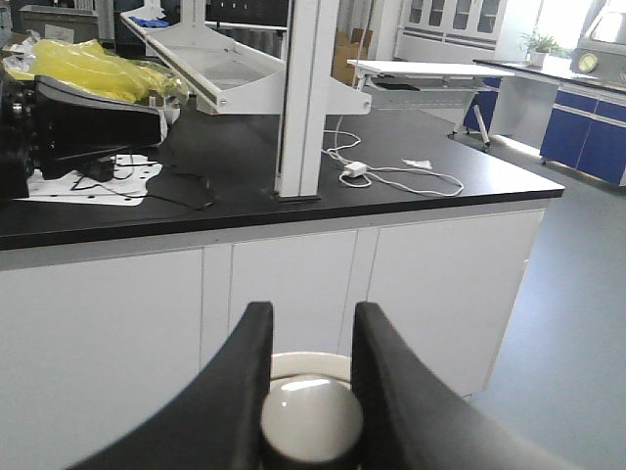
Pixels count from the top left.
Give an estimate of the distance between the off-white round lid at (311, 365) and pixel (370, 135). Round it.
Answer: 58 inches
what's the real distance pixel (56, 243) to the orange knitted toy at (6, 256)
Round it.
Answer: I can't see the orange knitted toy here.
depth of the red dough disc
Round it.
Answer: I don't see any red dough disc in this image.
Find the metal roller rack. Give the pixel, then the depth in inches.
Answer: I can't spot any metal roller rack.
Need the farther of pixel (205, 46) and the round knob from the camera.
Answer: pixel (205, 46)
